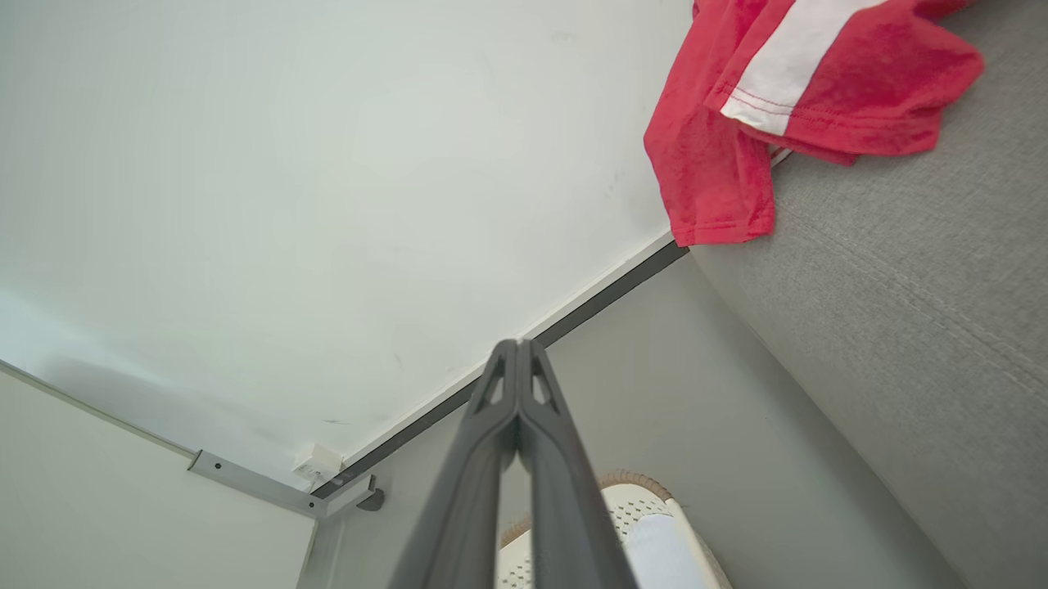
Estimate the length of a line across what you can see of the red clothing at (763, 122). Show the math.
True span ~ 19.1 cm
Endpoints: (650, 122), (939, 122)
Apparent span = 939 - 650 = 289 px
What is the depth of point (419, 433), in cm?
102.2
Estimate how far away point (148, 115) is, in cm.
56.0
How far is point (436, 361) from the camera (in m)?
0.892
